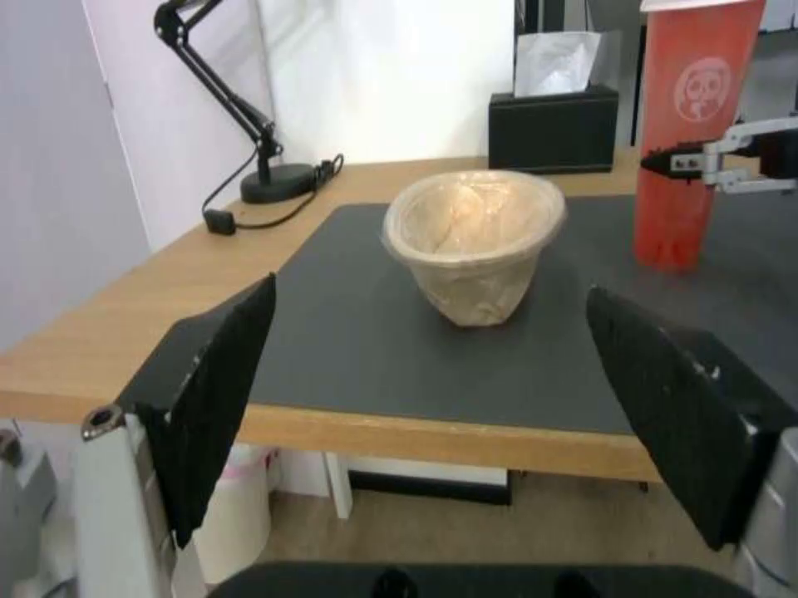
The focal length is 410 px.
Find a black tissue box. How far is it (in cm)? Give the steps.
Position in the image: (547, 134)
Edge pixels: (489, 129), (615, 129)
Size in the image = 615 - 489 = 126 px
Physical size ~ 19.6 cm
Depth = focal length * physical size / size in the image = 410 * 19.6 / 126 = 63.8 cm
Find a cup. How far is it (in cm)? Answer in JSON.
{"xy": [699, 46], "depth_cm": 31.8}
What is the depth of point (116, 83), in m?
0.932
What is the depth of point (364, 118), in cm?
86.4
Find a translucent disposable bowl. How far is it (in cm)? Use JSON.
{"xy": [470, 231], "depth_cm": 41.3}
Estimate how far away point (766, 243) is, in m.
0.404
